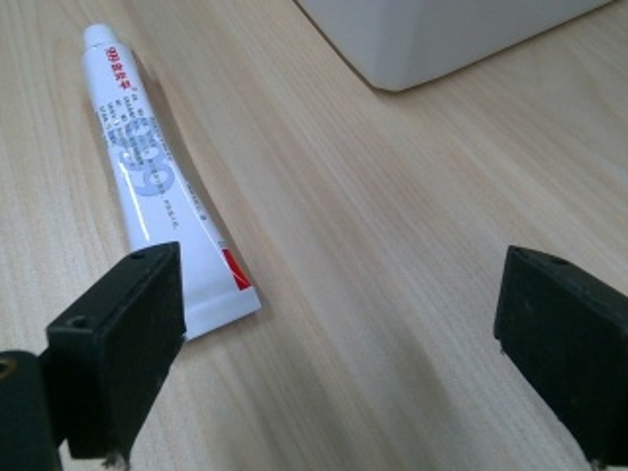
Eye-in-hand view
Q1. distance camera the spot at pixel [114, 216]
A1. Approx. 0.150 m

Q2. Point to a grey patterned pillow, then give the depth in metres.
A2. Grey patterned pillow not visible

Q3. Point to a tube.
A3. [150, 187]

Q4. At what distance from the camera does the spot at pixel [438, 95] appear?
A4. Approx. 0.174 m

